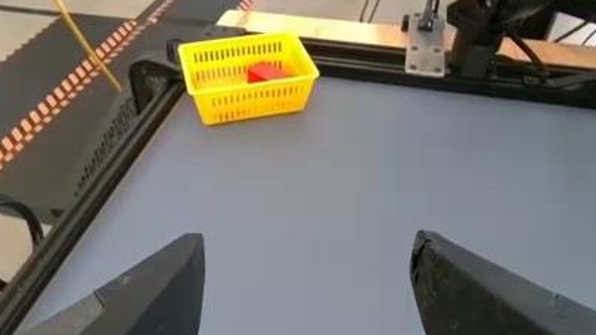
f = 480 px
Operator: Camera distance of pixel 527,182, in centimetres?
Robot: Estimated at 51.1 centimetres.
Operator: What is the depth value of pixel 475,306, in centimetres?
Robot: I'd estimate 8.1 centimetres.
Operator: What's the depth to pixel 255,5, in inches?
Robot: 112.7 inches, roughly.
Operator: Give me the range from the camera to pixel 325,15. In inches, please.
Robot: Roughly 108.4 inches.
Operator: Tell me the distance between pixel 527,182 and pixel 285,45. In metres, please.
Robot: My estimate is 0.332 metres.
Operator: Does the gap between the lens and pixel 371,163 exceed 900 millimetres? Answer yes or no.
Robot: No.
